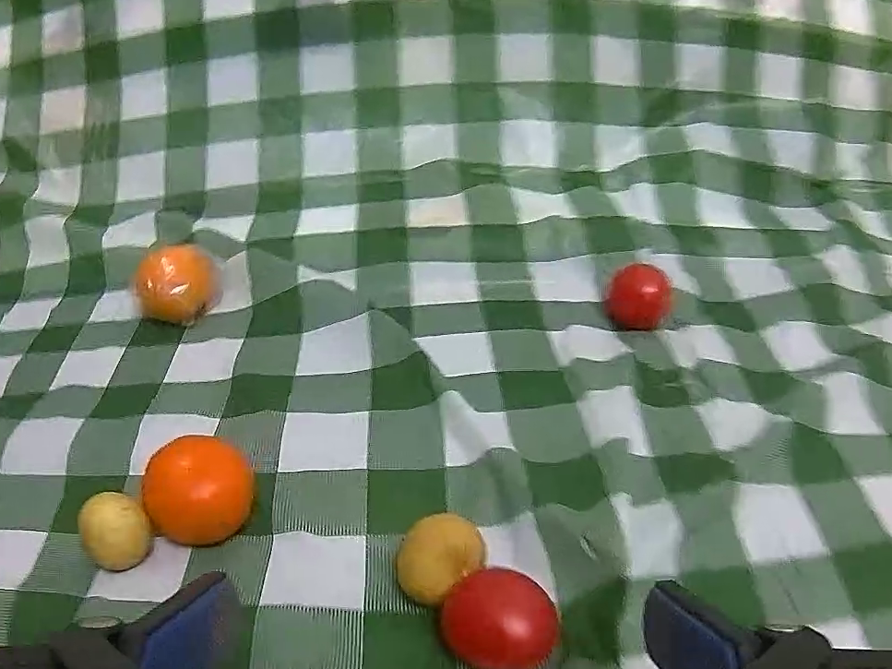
What horizontal direction, left or right, takes the green-and-white checked cloth at 839,65 to the red tomato at 501,622 in this picture?
A: right
B: left
B
Starting at the small bare orange at 172,280 in the picture, would you move down or up to reach the green-and-white checked cloth at 839,65?
A: down
B: up
B
Which way must the small bare orange at 172,280 move to be centred horizontally in the photo, right or left?
A: right
B: left
A
In this photo, would you say the red tomato at 501,622 is down or up from the small bare orange at 172,280?
A: up
B: down
B
